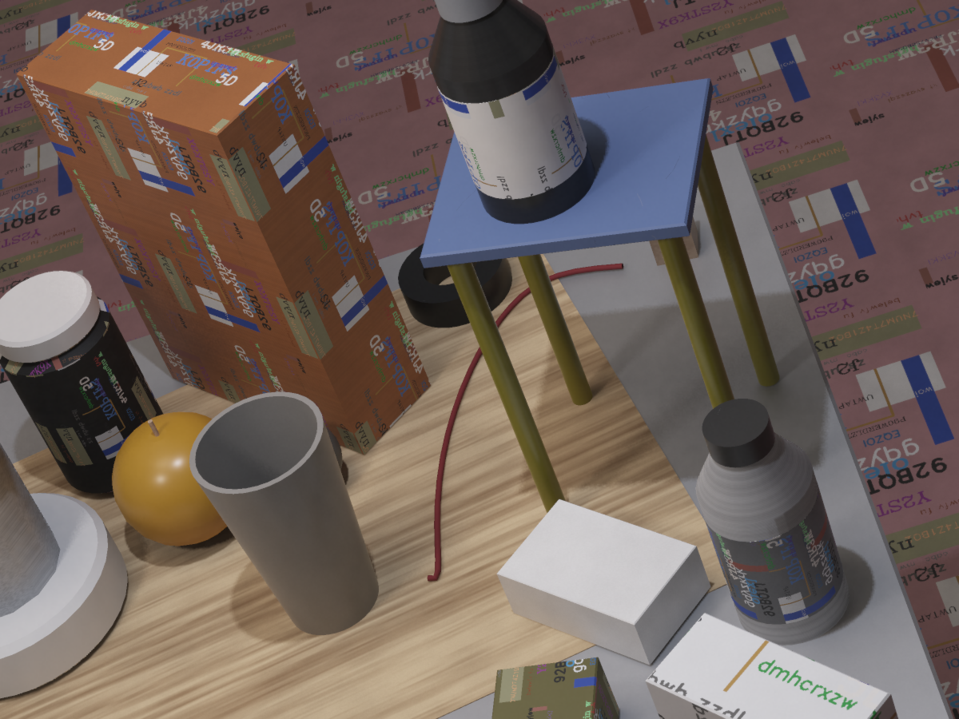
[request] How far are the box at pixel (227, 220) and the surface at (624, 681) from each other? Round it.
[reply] 0.3 m
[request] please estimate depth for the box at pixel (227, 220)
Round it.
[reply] 1.3 m
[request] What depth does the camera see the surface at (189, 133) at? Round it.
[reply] 1.2 m
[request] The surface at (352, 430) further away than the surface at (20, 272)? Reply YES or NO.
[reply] NO
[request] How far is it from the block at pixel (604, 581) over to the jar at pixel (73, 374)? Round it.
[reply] 0.3 m
